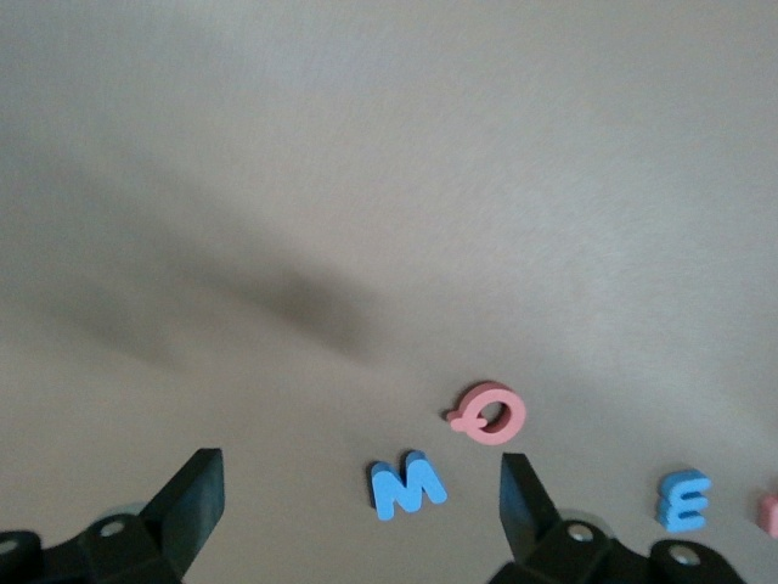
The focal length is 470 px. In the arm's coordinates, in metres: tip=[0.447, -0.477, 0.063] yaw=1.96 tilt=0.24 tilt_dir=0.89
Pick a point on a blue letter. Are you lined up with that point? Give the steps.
Blue letter: pixel (390, 489)
Going straight down, the gripper lands at: (355, 382)
Gap right in the picture ≈ 0.016 m
Gap up in the picture ≈ -0.061 m
Picture right, in the arm's axes = (cos(yaw), sin(yaw)) = (cos(1.96), sin(1.96)) = (-0.379, 0.925)
Picture up, in the arm's axes = (-sin(yaw), cos(yaw)) = (-0.925, -0.379)
Move = gap right × picture right + gap up × picture up = 0.016 × (-0.379, 0.925) + (-0.061) × (-0.925, -0.379) = (0.050, 0.038) m
Goal = tip + move = (0.447, -0.477) + (0.050, 0.038) = (0.497, -0.439) m
Length of the move = √(0.050² + 0.038²) = 0.063 m
Lined up (within 0.02 m)? 0.063 ≥ 0.02, so no
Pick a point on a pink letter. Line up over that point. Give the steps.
Pink letter: pixel (466, 420)
Going straight down, the gripper lands at: (355, 382)
Gap right in the picture ≈ 0.055 m
Gap up in the picture ≈ -0.022 m
Picture right, in the arm's axes = (cos(yaw), sin(yaw)) = (cos(1.96), sin(1.96)) = (-0.379, 0.925)
Picture up, in the arm's axes = (-sin(yaw), cos(yaw)) = (-0.925, -0.379)
Move = gap right × picture right + gap up × picture up = 0.055 × (-0.379, 0.925) + (-0.022) × (-0.925, -0.379) = (0.000, 0.059) m
Goal = tip + move = (0.447, -0.477) + (0.000, 0.059) = (0.447, -0.418) m
Length of the move = √(0.000² + 0.059²) = 0.059 m
Lined up to begin with (within 0.02 m)? 0.059 ≥ 0.02, so no
